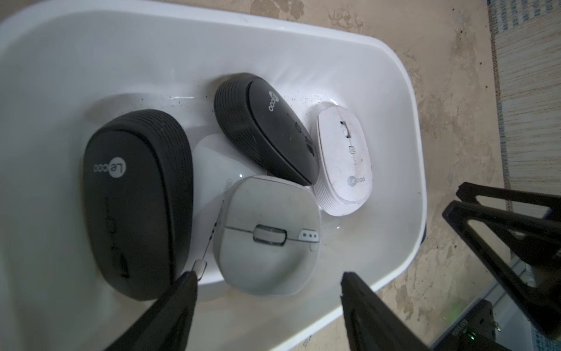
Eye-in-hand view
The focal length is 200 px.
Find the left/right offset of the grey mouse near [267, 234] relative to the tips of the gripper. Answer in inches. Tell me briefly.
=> Looks like 0.1 in left.
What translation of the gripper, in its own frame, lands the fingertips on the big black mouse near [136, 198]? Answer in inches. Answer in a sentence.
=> The fingertips need to go 2.4 in left, 1.4 in up and 0.5 in forward.
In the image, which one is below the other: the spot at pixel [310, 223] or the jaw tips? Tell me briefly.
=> The jaw tips appear below the spot at pixel [310, 223] in the image.
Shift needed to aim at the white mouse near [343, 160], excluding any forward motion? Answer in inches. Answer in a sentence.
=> Shift it 2.5 in right and 0.7 in up.
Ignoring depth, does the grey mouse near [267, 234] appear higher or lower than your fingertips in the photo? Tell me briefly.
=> In the photo, the grey mouse near [267, 234] appears higher than the fingertips.
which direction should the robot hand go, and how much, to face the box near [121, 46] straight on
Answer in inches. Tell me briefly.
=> 2.6 in left and 3.7 in up.
